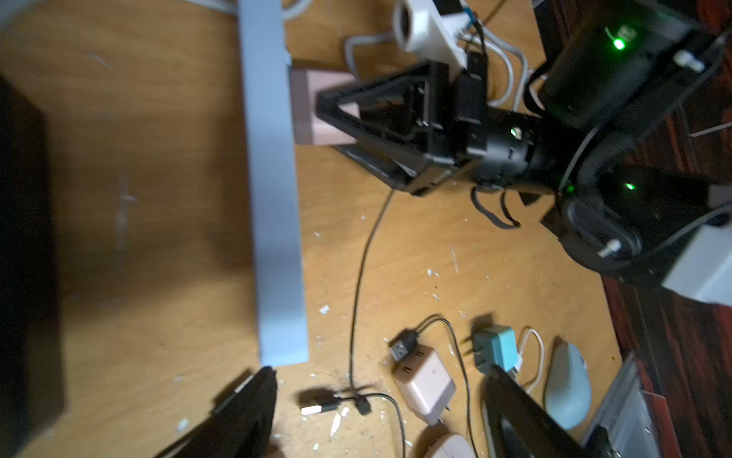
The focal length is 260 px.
Prompt: Fingertips: closer than 20 cm to the wireless mouse at <568, 395>? Return a boolean.
Response: False

